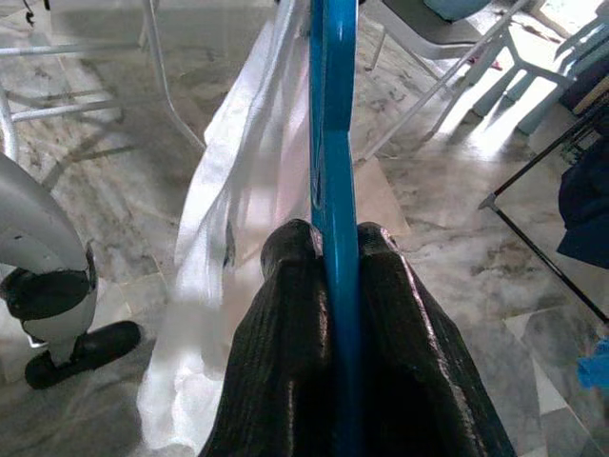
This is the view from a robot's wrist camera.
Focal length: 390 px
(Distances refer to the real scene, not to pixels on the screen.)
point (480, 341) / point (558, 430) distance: 10.0 in
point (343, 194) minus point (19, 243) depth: -11.1 in
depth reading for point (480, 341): 38.9 in
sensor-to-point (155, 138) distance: 40.7 in
